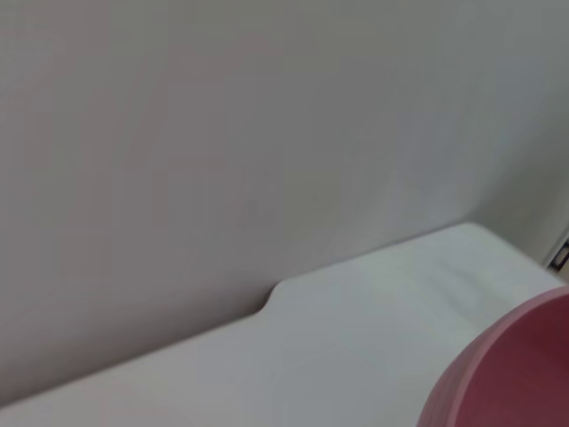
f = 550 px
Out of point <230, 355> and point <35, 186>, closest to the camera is point <35, 186>.
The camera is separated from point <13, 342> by 314 millimetres.
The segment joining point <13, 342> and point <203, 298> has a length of 142 millimetres.
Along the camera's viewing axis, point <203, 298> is 421 millimetres out.
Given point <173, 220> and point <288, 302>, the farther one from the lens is point <288, 302>.
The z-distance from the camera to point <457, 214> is 698 millimetres.
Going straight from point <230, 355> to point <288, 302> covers 89 millimetres.
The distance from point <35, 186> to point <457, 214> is 549 millimetres.
